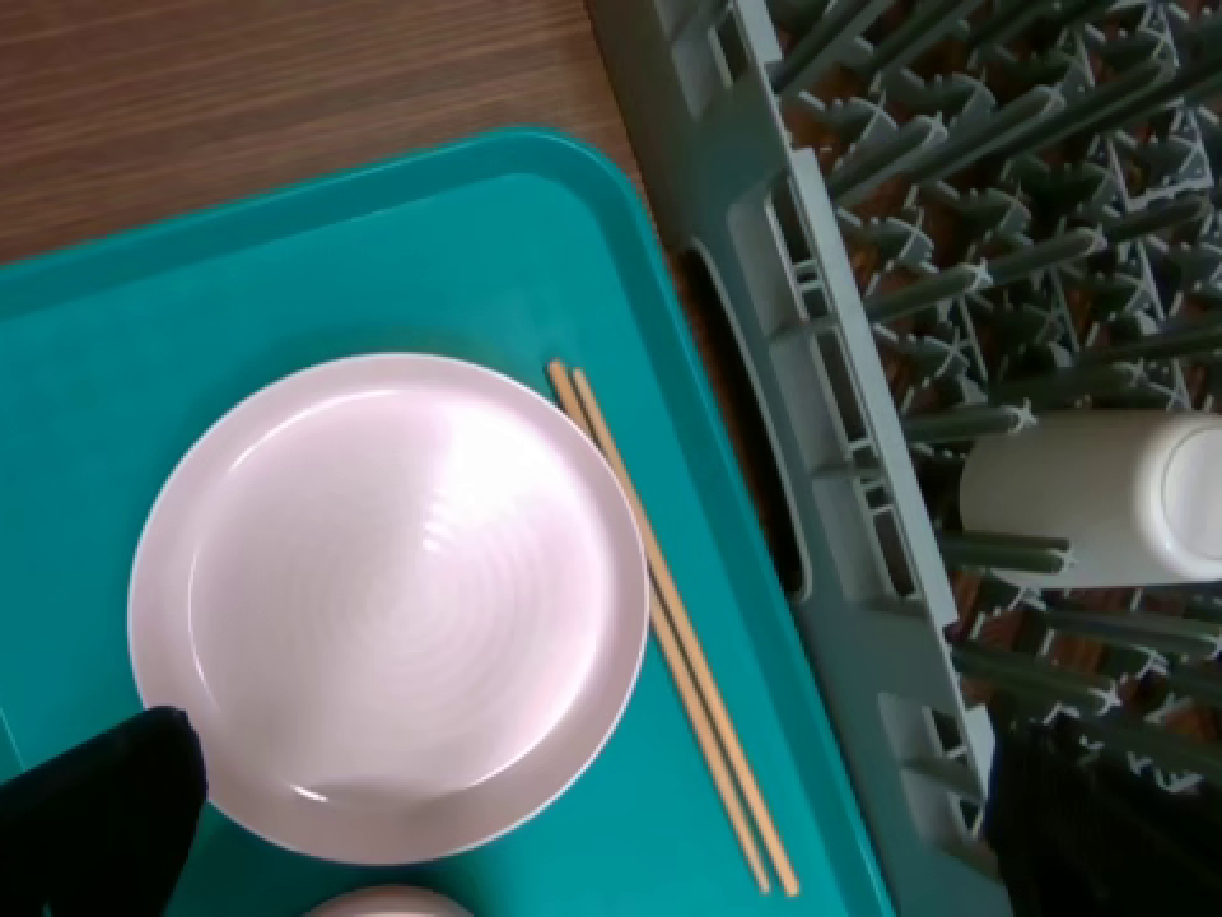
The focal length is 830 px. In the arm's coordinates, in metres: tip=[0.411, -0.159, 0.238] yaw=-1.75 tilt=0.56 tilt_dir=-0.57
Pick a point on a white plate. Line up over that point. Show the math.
White plate: pixel (388, 612)
Going straight down, the gripper lands at: (453, 582)
Gap right in the image ≈ -0.024 m
Gap up in the image ≈ -0.012 m
Image right, in the arm's axes = (cos(yaw), sin(yaw)) = (cos(-1.75), sin(-1.75)) = (-0.178, -0.984)
Image up, in the arm's axes = (-sin(yaw), cos(yaw)) = (0.984, -0.178)
Move = gap right × image right + gap up × image up = -0.024 × (-0.178, -0.984) + (-0.012) × (0.984, -0.178) = (-0.008, 0.026) m
Target = tip + move = (0.411, -0.159) + (-0.008, 0.026) = (0.403, -0.133) m
Length of the move = √((-0.008)² + 0.026²) = 0.027 m
Lined up already (within 0.02 m)? 0.027 ≥ 0.02, so no
